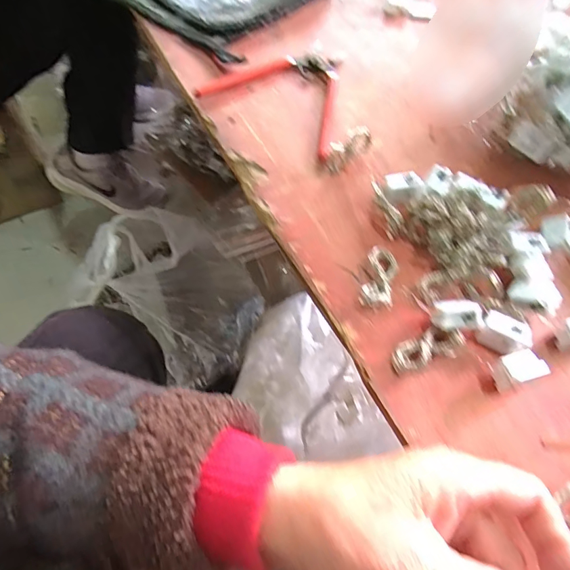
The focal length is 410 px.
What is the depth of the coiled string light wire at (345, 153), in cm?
33.7
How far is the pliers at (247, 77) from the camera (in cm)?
37.5
